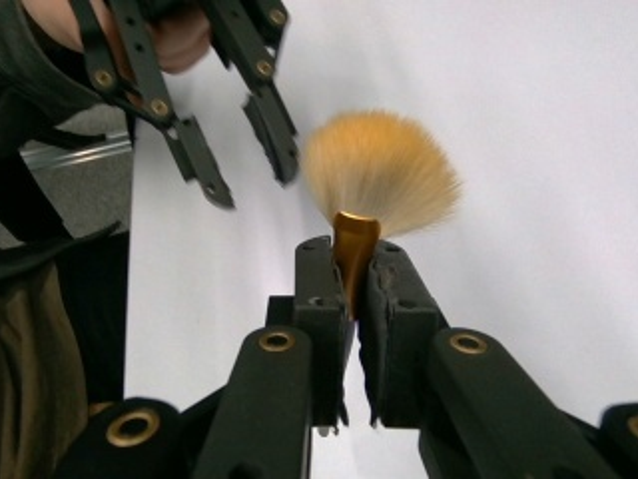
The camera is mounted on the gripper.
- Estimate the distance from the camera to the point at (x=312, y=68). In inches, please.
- 14 in.
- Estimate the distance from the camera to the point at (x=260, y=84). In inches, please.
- 7 in.
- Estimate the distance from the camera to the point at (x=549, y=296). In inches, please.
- 9 in.
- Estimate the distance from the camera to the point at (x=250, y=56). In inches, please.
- 7 in.
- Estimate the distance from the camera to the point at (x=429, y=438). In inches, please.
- 3 in.
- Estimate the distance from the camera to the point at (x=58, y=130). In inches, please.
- 45 in.
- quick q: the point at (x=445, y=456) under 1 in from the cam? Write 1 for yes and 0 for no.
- 0
